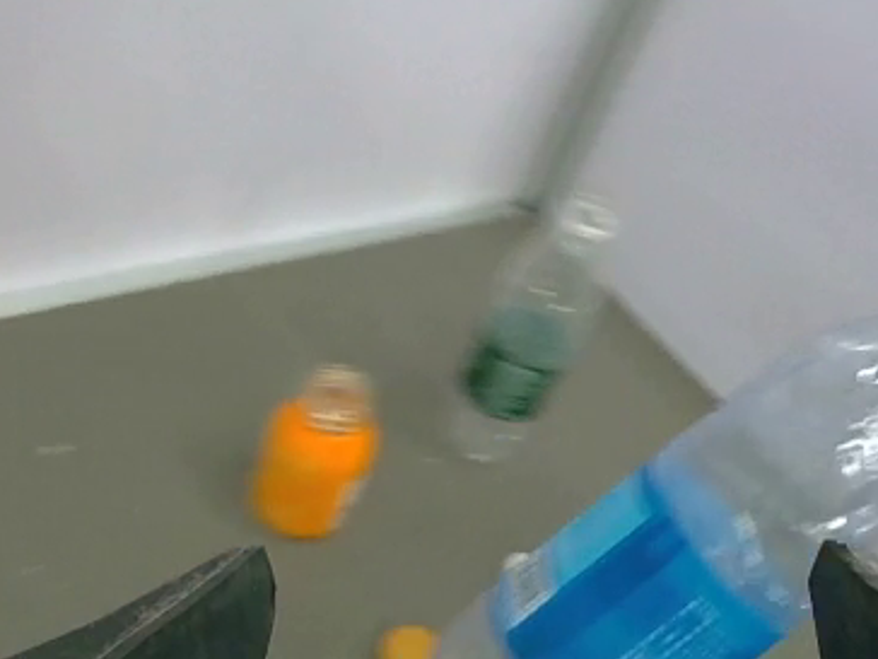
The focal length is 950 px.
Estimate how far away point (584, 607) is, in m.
0.26
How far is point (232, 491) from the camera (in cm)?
61.6
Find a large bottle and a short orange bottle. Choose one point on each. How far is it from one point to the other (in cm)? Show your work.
Large bottle: at (611, 628), depth ≈ 25.2 cm
Short orange bottle: at (322, 435), depth ≈ 55.7 cm
Difference across the image ≈ 15.5 cm
Depth difference = 55.7 - 25.2 = 30.5 cm
Total distance = √(difference across the image² + depth difference²) = √(15.5² + 30.5²) = 34.2 cm
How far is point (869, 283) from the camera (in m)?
0.81
